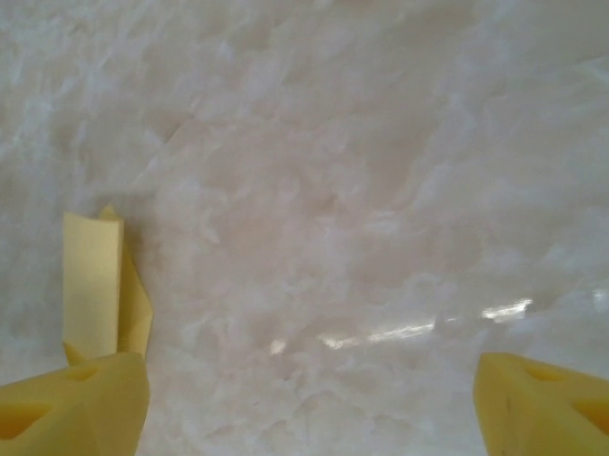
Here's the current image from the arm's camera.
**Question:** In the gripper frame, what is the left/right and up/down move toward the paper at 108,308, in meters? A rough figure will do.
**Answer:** The in-plane displacement from the gripper axis to the paper at 108,308 amounts to 0.14 meters to the left and 0.12 meters down.

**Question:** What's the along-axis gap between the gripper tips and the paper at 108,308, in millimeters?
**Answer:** 170 millimeters from the fingertips.

